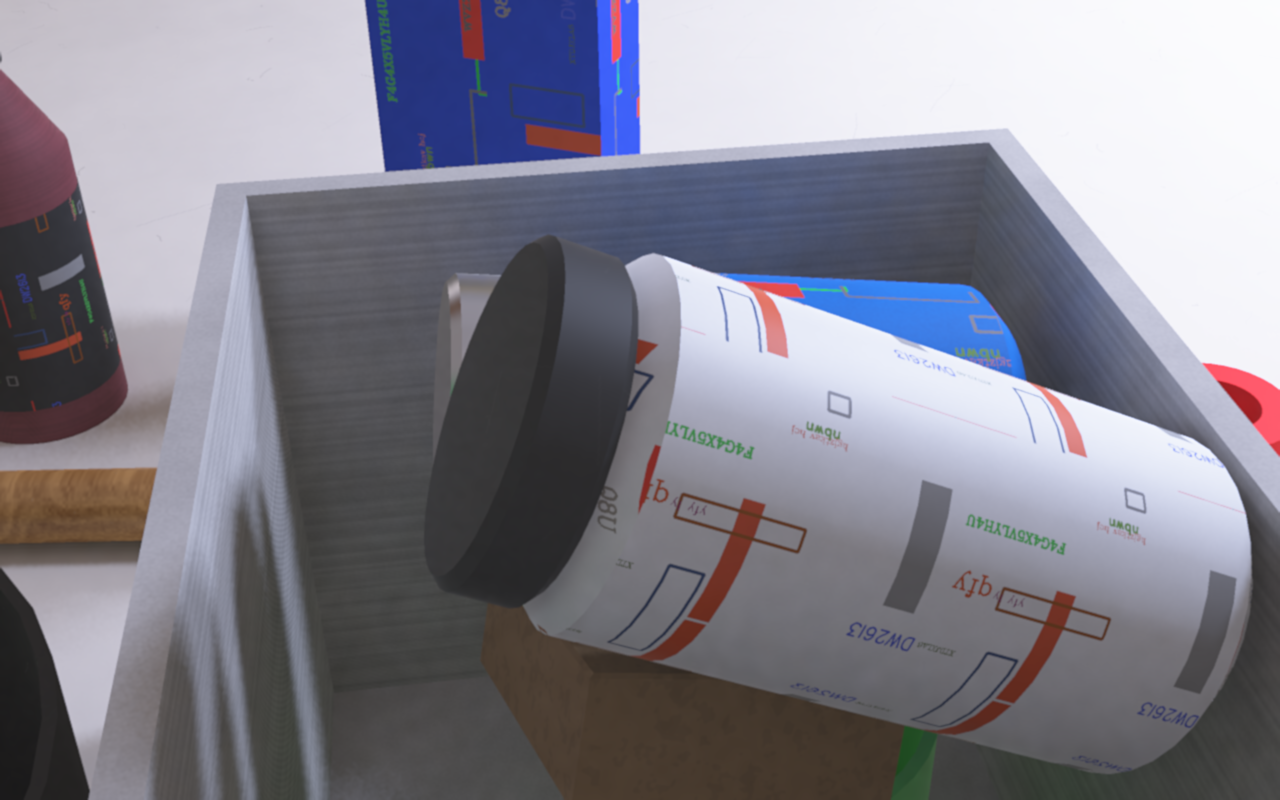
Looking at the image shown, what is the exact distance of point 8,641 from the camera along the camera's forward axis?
0.34 meters

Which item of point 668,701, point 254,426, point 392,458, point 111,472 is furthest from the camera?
point 111,472

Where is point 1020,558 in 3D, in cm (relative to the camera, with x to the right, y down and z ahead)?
(6.0, 2.5, 23.9)

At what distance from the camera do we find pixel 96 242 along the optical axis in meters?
0.70

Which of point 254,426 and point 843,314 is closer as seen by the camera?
point 843,314

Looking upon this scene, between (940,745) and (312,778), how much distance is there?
0.18m

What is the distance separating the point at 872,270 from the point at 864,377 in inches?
6.47

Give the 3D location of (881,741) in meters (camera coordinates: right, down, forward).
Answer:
(0.047, 0.067, 0.293)

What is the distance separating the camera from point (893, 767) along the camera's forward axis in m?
0.29

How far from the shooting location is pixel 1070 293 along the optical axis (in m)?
0.34

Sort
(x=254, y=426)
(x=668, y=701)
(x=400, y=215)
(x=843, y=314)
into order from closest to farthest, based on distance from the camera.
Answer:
1. (x=668, y=701)
2. (x=843, y=314)
3. (x=254, y=426)
4. (x=400, y=215)

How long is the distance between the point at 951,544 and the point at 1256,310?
46.0 cm

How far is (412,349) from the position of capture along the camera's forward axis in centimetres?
39.1

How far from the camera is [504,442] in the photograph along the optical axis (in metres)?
0.22

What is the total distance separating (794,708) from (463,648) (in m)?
0.19

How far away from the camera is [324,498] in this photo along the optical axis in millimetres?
414

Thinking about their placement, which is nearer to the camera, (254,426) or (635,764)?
(635,764)

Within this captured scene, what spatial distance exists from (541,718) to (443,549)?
0.07 m

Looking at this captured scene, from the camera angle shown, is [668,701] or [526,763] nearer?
[668,701]

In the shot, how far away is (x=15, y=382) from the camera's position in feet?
1.81

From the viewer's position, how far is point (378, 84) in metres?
0.55

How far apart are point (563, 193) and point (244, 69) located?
0.56 m

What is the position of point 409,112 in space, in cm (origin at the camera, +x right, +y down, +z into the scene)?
(-8.5, -10.6, 55.2)
